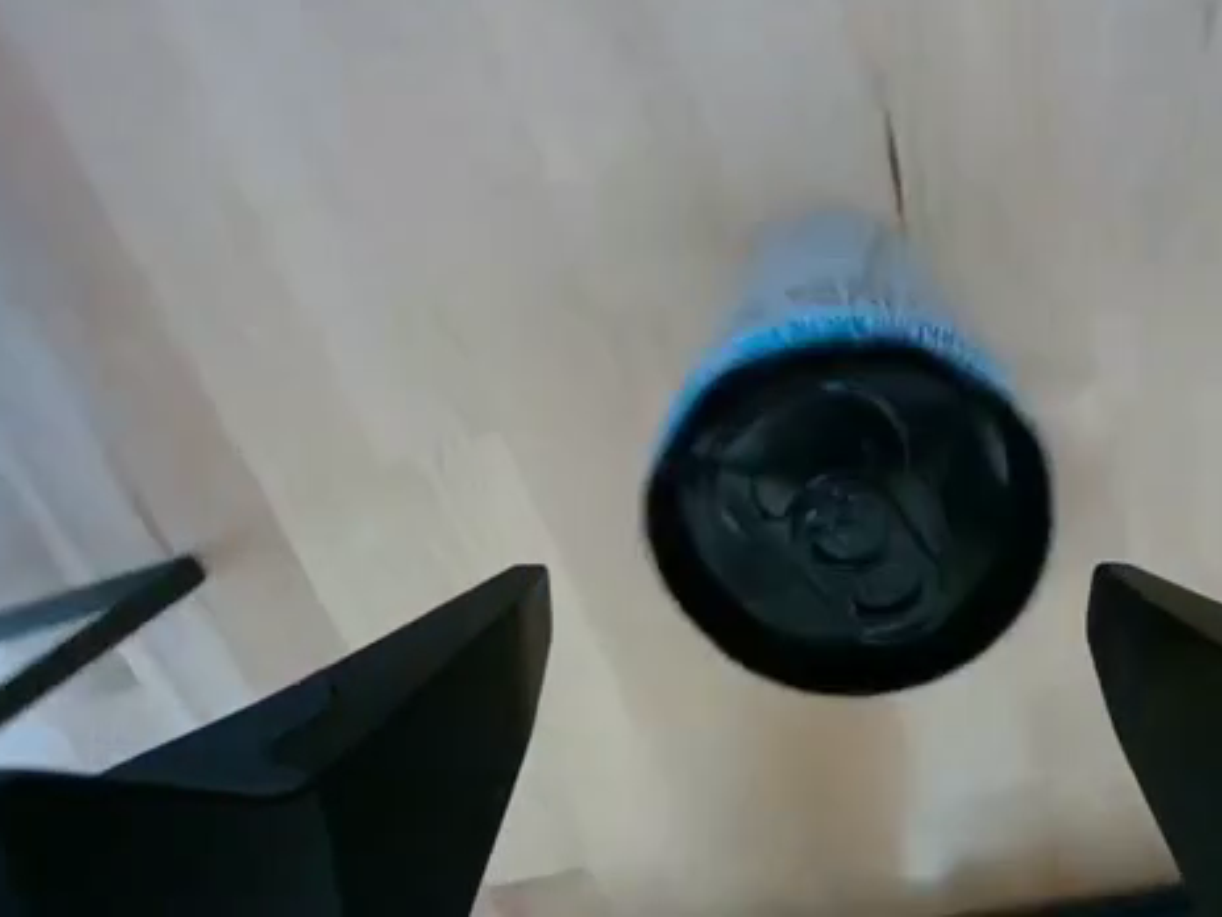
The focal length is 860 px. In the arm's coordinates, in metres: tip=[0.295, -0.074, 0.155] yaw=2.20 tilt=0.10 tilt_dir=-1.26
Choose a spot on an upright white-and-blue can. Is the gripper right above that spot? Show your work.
Upright white-and-blue can: at (846, 515)
Where the gripper would land: (808, 592)
Offset right in the picture: about 0.005 m
Offset up in the picture: about 0.011 m
Picture right, in the arm's axes = (cos(yaw), sin(yaw)) = (cos(2.20), sin(2.20)) = (-0.589, 0.808)
Picture up, in the arm's axes = (-sin(yaw), cos(yaw)) = (-0.808, -0.589)
Move = offset right * picture right + offset up * picture up = 0.005 * (-0.589, 0.808) + 0.011 * (-0.808, -0.589) = (-0.012, -0.002) m
Target = tip + move = (0.295, -0.074) + (-0.012, -0.002) = (0.283, -0.076) m
Length of the move = sqrt((-0.012)^2 + (-0.002)^2) = 0.012 m
Lined up (within 0.02 m)? 0.012 < 0.02, so yes
